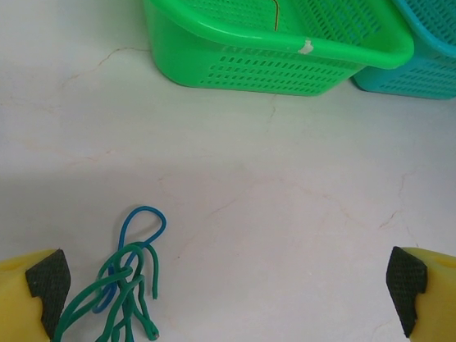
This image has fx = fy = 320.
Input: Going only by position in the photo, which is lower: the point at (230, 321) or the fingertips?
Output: The point at (230, 321).
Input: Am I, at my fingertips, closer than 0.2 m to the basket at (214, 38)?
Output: Yes.
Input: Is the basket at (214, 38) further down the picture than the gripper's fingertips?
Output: No.
